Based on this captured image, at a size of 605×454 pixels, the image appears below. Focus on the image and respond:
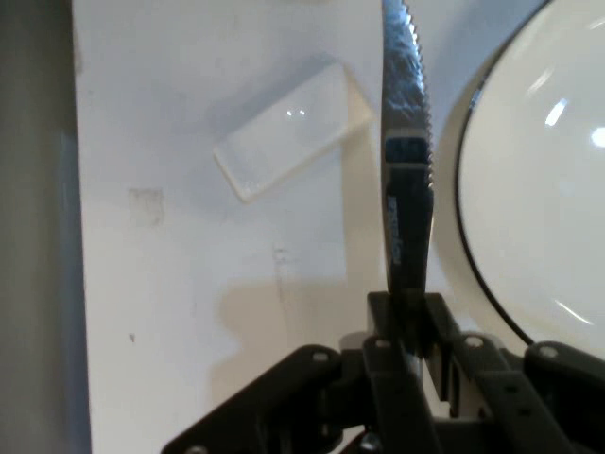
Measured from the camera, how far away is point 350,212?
276mm

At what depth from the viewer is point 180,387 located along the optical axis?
0.298 meters

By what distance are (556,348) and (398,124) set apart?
0.071 metres

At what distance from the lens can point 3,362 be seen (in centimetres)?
57.7

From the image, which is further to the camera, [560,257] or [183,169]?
[183,169]

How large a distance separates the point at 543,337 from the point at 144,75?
227mm

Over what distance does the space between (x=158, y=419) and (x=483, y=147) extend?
21.1cm

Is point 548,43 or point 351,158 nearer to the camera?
point 548,43

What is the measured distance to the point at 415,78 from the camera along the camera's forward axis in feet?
0.528

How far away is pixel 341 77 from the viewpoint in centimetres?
26.8

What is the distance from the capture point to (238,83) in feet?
0.941

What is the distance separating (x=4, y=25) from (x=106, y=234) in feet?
1.346

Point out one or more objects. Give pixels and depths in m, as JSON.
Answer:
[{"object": "serrated blade", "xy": [405, 142], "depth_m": 0.162}]

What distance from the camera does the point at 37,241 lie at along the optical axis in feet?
1.939

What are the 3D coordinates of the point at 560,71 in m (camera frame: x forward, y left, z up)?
(0.242, -0.108, 0.065)

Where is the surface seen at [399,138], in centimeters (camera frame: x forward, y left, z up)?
(16.2, -2.7, 2.5)

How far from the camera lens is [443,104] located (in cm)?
26.6

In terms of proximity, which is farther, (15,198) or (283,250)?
(15,198)
